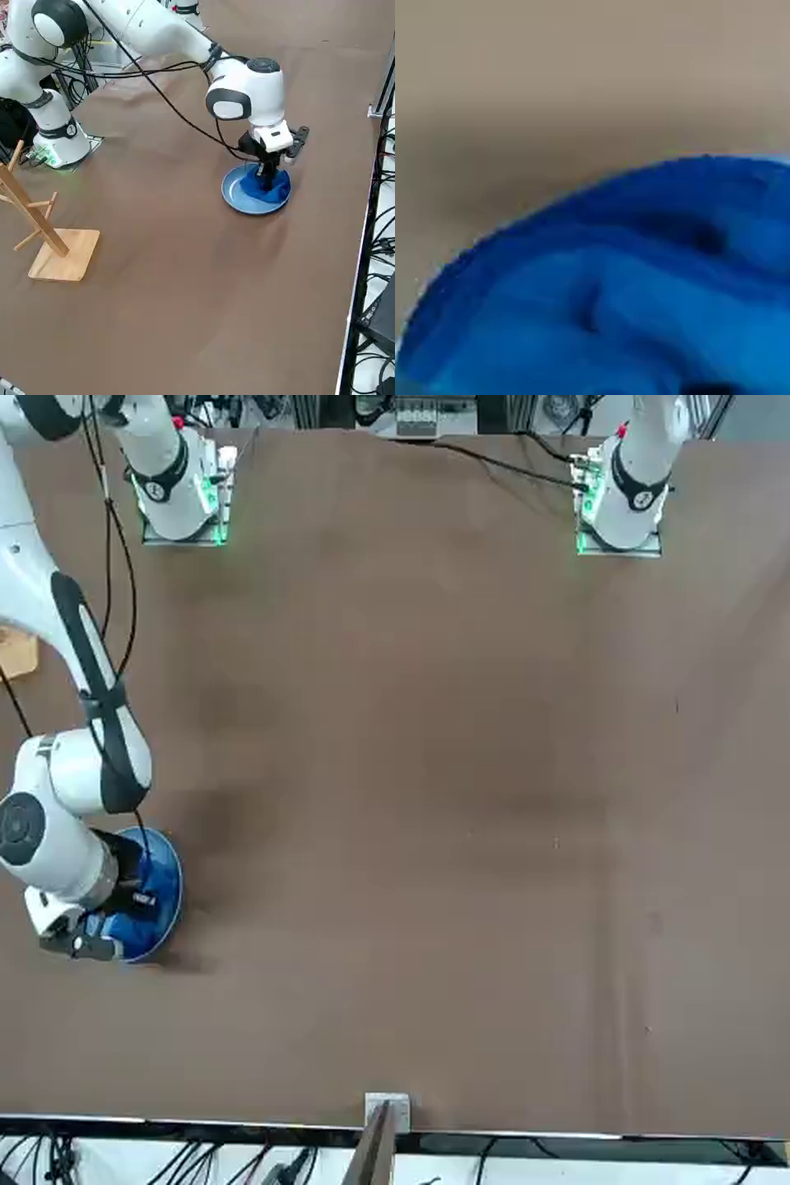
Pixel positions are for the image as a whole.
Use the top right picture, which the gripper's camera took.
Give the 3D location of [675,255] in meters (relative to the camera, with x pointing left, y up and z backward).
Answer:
(-0.017, -0.011, -0.140)

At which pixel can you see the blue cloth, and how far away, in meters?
(684, 310), 0.138 meters

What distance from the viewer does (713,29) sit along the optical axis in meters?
0.176

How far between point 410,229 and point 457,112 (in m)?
0.033

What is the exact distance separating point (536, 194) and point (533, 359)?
2.11 inches

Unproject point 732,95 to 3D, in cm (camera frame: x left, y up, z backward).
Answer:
(-3.5, 2.6, -17.6)

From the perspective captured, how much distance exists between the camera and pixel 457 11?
7.34 inches

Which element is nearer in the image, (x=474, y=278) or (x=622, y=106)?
(x=474, y=278)

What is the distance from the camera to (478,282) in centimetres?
14.7

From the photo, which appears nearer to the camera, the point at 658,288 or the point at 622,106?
the point at 658,288

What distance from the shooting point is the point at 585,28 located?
0.181 metres

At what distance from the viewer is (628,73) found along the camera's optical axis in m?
0.180

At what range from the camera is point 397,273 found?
19.2cm

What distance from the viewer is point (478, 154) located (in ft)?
0.615

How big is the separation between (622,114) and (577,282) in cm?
5.5

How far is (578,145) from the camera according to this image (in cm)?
18.3

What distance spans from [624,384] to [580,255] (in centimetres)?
2.7
